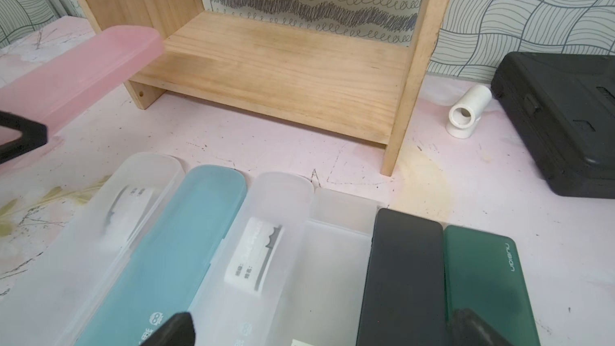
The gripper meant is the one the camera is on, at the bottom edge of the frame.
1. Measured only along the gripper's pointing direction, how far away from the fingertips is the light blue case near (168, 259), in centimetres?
13.9 centimetres
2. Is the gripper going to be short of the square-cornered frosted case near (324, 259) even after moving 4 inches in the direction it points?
Yes
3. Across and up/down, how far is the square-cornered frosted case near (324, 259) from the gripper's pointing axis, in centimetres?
0.4 centimetres right, 10.5 centimetres down
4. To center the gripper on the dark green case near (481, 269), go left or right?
Right
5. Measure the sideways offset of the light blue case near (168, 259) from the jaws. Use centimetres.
14.9 centimetres left
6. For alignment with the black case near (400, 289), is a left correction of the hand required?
No
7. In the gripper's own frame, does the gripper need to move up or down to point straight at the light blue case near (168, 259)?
Down
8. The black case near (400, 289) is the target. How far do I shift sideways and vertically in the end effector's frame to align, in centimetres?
7.1 centimetres right, 11.0 centimetres down
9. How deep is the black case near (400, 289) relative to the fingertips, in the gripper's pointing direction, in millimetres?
111 millimetres
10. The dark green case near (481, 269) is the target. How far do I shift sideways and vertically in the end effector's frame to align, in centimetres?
15.3 centimetres right, 10.6 centimetres down
